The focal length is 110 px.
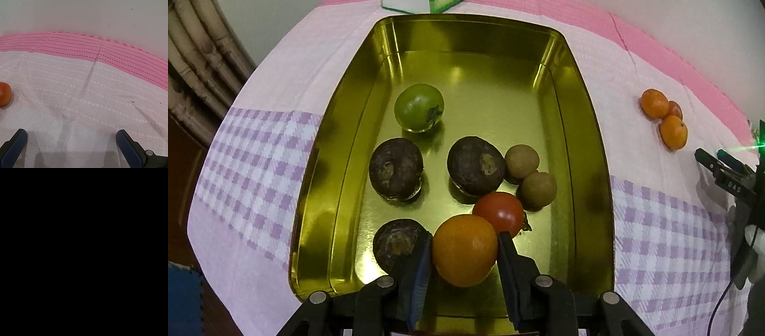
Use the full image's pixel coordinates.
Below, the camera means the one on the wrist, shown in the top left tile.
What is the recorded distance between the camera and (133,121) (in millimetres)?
125

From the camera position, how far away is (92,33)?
0.31 metres

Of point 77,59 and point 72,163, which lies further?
point 77,59

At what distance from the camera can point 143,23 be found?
0.792 ft

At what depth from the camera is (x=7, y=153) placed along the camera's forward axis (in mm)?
50

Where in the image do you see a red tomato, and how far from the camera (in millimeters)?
(1, 93), 108 millimeters

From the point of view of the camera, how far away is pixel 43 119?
114 mm

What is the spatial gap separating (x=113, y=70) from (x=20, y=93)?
165 millimetres

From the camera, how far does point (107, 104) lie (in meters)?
0.14

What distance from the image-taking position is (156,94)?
16.8cm

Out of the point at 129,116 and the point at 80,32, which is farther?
the point at 80,32

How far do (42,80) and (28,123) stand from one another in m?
0.07

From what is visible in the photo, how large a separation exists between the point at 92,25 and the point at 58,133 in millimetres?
307

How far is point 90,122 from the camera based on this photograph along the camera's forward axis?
0.12 meters

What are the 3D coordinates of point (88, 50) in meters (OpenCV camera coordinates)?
(0.011, -0.078, 0.240)

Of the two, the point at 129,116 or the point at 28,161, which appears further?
the point at 129,116

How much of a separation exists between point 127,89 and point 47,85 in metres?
0.12

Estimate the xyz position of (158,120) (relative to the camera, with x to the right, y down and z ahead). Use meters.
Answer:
(0.120, 0.051, 0.129)
